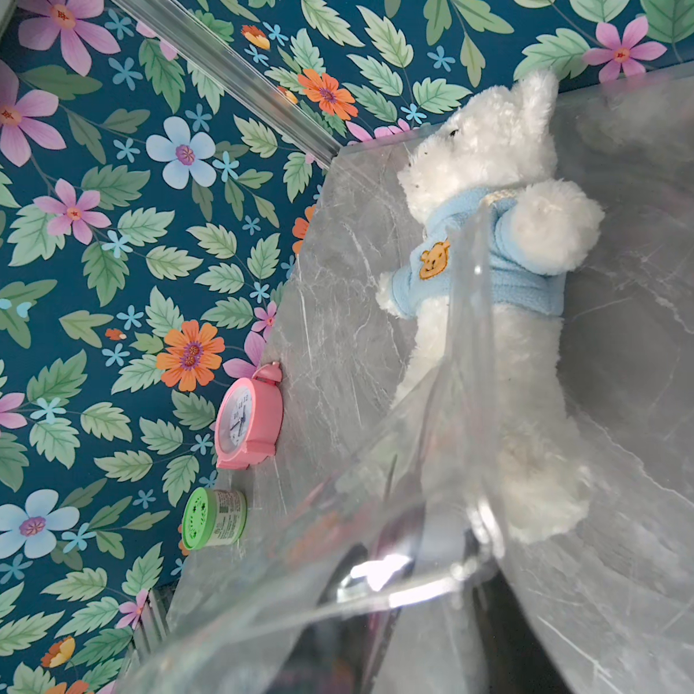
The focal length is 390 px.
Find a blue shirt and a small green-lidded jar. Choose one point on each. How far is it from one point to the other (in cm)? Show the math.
Blue shirt: at (523, 287), depth ≈ 24.1 cm
Small green-lidded jar: at (215, 514), depth ≈ 48.8 cm
Offset across the image ≈ 39.1 cm
Depth offset = 48.8 - 24.1 = 24.7 cm
Total distance = √(offset across the image² + depth offset²) = √(39.1² + 24.7²) = 46.2 cm
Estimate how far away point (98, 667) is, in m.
0.609
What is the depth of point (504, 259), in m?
0.244
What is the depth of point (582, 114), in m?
0.348
